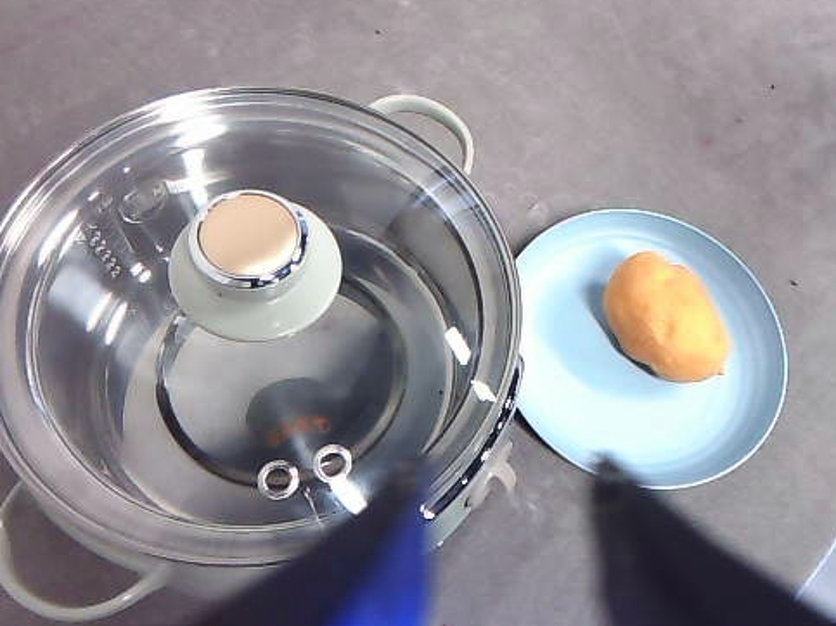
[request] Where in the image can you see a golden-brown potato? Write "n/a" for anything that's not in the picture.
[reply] x=665, y=315
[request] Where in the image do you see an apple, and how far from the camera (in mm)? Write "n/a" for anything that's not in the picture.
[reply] n/a
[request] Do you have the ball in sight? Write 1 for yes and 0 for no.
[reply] 0
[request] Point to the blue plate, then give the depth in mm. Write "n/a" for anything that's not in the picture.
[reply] x=707, y=424, 525 mm
